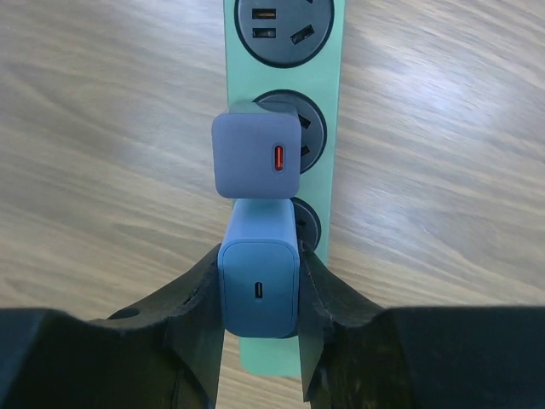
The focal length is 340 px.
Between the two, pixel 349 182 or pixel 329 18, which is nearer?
pixel 329 18

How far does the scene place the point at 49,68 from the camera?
0.165 meters

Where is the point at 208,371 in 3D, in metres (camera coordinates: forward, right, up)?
(0.100, -0.020, -0.049)

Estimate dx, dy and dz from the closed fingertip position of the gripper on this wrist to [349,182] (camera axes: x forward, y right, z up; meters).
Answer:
(0.030, 0.045, 0.032)

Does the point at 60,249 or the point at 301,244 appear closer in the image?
the point at 301,244

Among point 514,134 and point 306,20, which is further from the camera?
point 514,134

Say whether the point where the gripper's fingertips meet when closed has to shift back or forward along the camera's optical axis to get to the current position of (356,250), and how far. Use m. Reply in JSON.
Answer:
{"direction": "forward", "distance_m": 0.045}

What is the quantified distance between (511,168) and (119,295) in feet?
0.785

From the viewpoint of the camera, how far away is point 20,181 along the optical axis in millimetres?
189

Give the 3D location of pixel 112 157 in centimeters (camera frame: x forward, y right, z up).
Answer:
(18.1, -8.7, 2.7)

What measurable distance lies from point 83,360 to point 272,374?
0.550 feet

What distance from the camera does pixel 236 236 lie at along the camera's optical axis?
113mm

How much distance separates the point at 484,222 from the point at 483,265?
0.028m

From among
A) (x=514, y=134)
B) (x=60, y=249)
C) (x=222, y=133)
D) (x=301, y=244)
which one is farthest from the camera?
(x=60, y=249)

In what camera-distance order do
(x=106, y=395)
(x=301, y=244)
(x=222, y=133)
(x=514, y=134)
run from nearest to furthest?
1. (x=106, y=395)
2. (x=222, y=133)
3. (x=301, y=244)
4. (x=514, y=134)

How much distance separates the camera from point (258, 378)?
237 mm

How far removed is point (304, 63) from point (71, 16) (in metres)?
0.116

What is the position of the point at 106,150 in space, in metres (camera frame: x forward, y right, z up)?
(0.179, -0.090, 0.030)

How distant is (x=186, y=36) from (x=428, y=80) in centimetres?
11.6

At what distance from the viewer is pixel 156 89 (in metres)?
0.166

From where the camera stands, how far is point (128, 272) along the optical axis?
0.209m

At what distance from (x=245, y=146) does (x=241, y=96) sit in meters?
0.037

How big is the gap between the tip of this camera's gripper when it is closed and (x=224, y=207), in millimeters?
49

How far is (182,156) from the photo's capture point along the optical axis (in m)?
0.178

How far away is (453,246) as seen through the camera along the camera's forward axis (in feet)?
0.625

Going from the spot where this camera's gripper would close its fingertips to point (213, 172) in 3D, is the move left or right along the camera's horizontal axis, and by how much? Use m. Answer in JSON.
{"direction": "left", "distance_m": 0.027}

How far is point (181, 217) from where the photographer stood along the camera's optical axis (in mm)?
192
